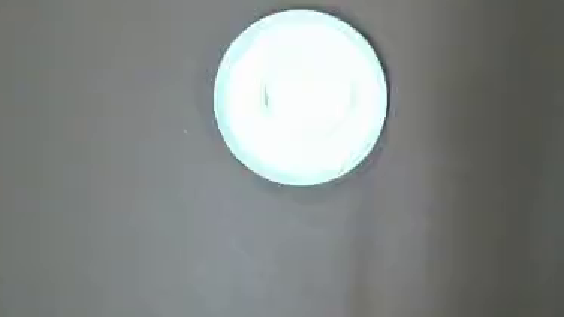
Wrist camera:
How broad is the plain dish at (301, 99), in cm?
The plain dish at (301, 99): about 18.8 cm.

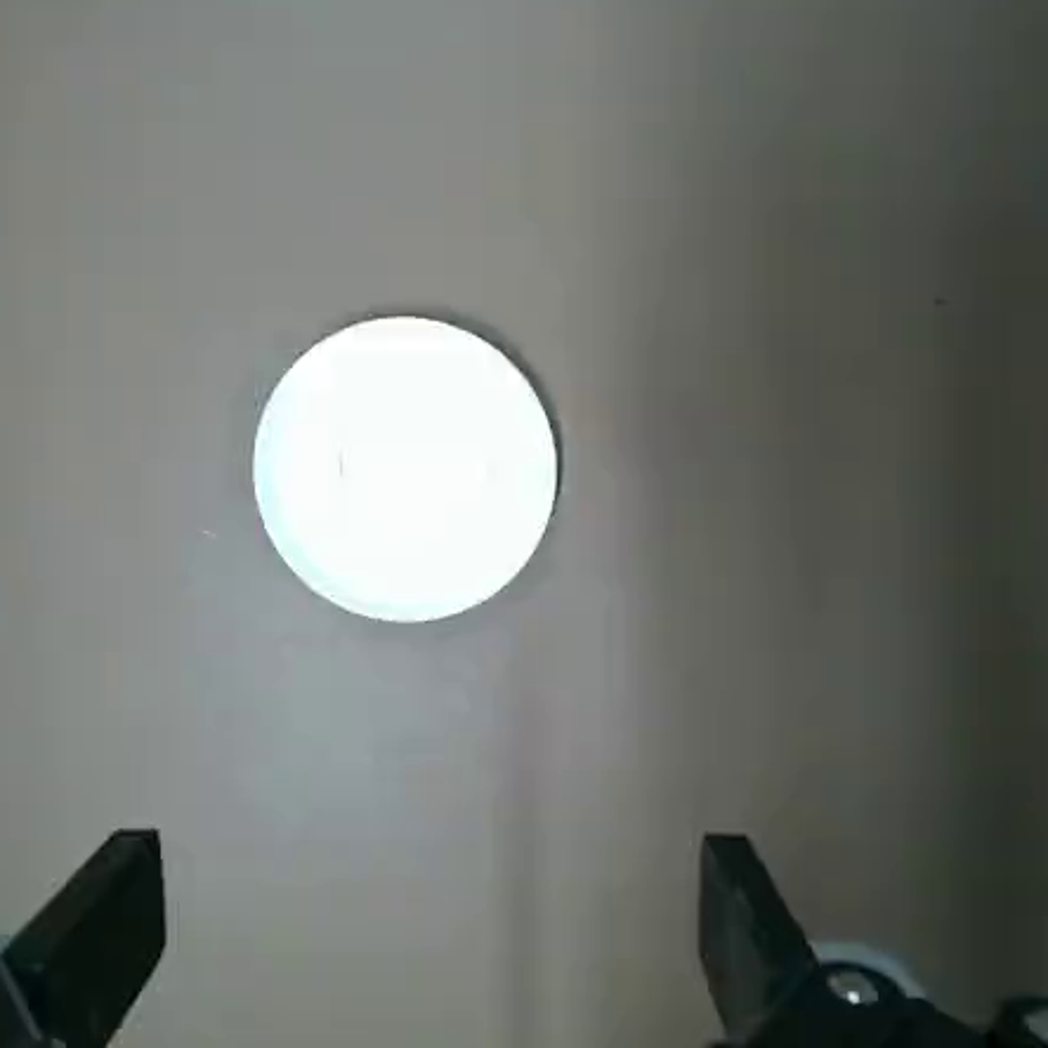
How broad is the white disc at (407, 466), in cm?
The white disc at (407, 466): about 18.8 cm.

